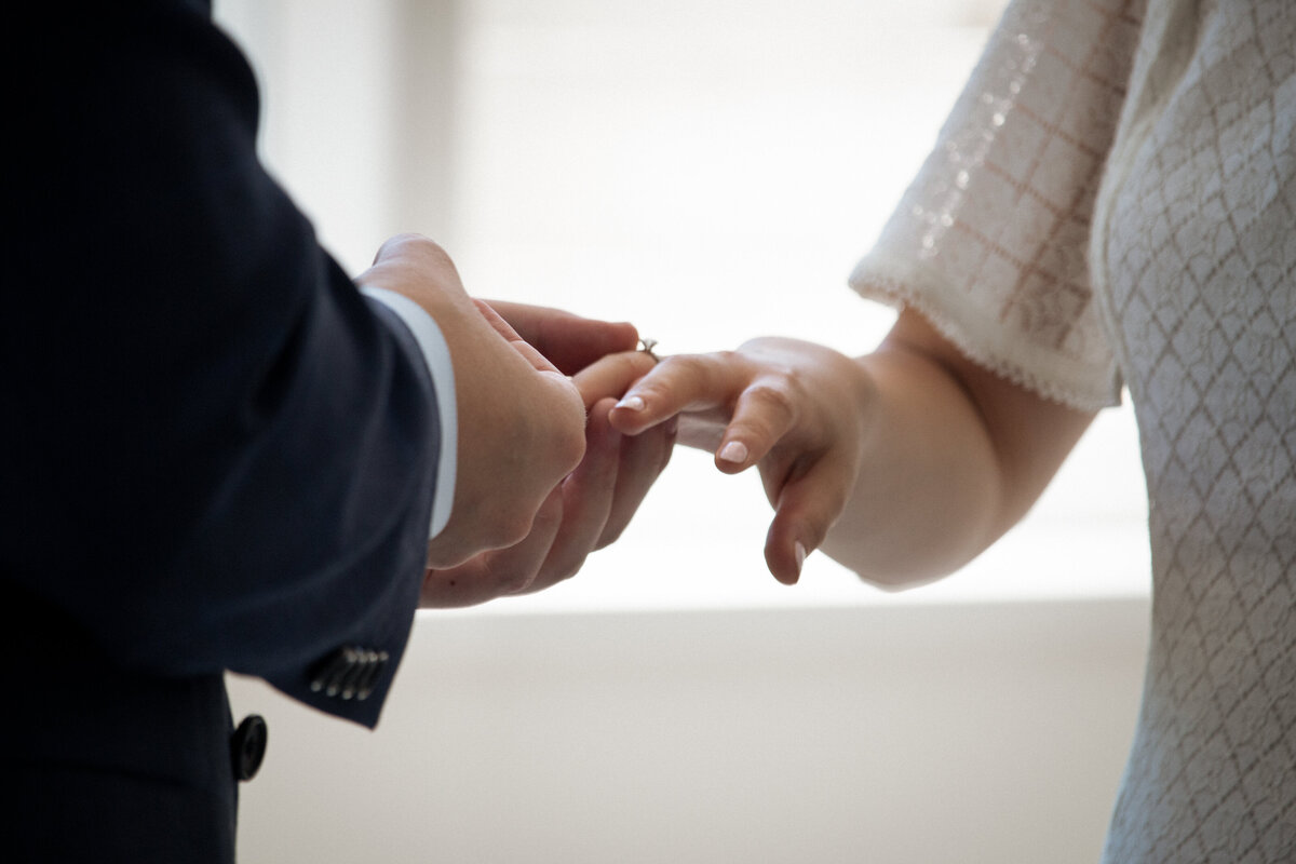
### Which is at less depth: the white dress shirt cuff seen at x=441, y=389 or the point at x=272, y=379?
the point at x=272, y=379

### By what amount is the point at x=1263, y=121 deeper than the point at x=56, y=416?
22.2 cm

### What's the depth to the point at x=21, y=658?
41.9 cm

### How far is it from the white dress shirt cuff seen at x=441, y=389 over to the point at x=56, y=416?
12.1 cm

